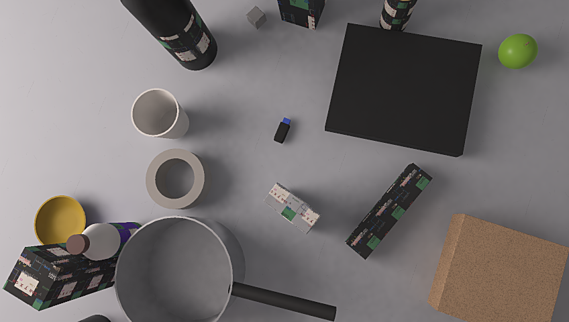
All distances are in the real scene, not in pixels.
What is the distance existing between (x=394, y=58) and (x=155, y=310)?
638mm

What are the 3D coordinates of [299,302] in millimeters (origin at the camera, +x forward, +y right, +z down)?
(600, 23, 215)

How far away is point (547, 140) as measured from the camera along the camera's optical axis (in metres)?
0.721

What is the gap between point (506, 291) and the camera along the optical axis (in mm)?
636

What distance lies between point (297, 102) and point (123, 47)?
0.391m

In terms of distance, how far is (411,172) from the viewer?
0.700 m

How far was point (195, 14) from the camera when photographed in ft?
2.225

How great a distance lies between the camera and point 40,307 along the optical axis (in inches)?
22.54

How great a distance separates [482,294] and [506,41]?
1.448 feet

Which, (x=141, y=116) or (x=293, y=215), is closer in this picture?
(x=293, y=215)

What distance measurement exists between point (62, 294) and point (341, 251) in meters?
0.467

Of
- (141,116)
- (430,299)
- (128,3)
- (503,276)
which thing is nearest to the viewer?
(128,3)

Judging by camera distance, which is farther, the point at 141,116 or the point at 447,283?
the point at 141,116

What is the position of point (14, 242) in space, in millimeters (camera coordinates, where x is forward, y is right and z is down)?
(804, -549, 166)

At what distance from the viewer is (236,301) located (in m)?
0.741

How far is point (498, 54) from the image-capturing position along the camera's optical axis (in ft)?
2.381

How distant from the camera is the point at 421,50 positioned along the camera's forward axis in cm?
73.2
